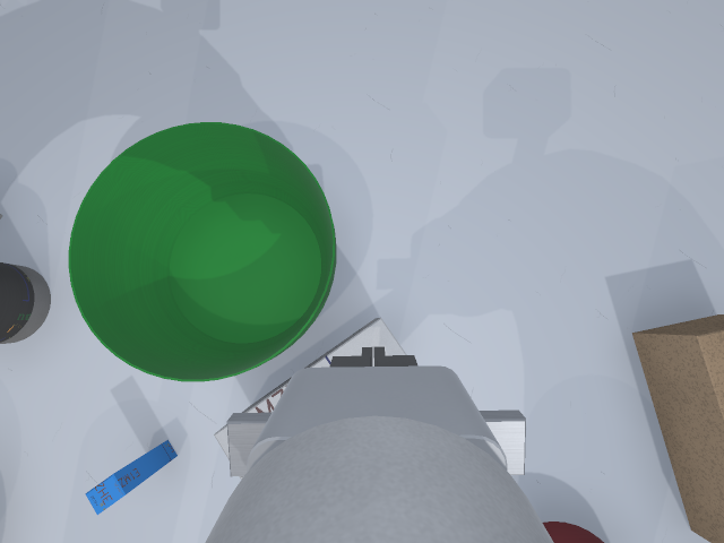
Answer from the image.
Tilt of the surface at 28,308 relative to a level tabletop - 89°
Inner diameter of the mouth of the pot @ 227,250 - 151 mm
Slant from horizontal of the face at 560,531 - 90°
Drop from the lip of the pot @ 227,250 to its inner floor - 80 mm
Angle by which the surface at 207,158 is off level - 82°
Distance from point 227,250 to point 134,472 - 162 mm
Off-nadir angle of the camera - 8°
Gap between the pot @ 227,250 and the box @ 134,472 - 69 mm
